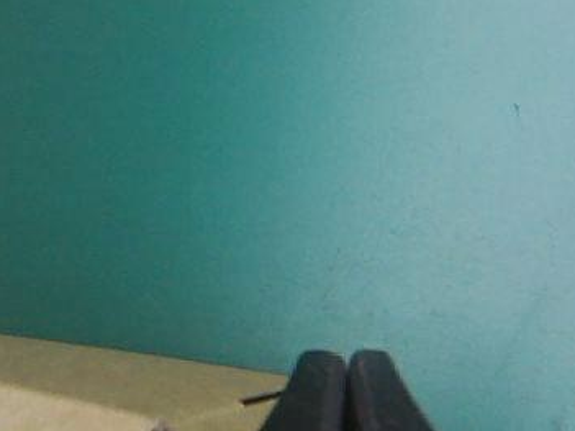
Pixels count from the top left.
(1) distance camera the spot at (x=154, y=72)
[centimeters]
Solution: about 42.2 centimeters
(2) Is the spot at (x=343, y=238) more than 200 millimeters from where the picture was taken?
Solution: yes
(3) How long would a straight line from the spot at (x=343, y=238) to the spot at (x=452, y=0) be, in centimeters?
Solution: about 13.2 centimeters
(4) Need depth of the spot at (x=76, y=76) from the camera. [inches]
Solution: about 16.9 inches
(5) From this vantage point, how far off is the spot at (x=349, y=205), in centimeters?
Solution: about 38.7 centimeters
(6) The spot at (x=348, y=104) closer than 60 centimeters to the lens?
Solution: yes
